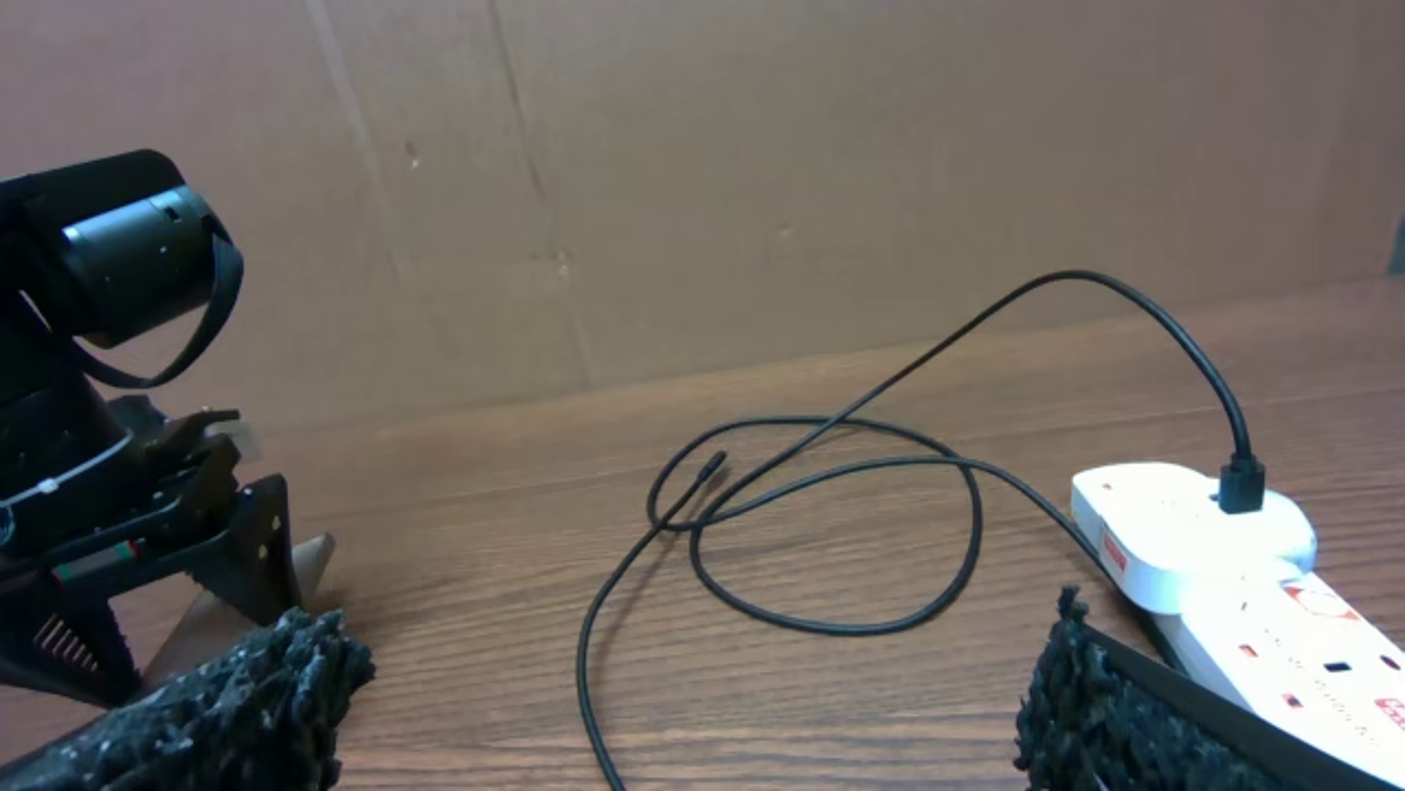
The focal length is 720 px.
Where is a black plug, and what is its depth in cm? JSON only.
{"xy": [1241, 473], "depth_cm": 27.9}
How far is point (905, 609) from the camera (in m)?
0.340
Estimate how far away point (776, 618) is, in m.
0.348
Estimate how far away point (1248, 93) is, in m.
0.527
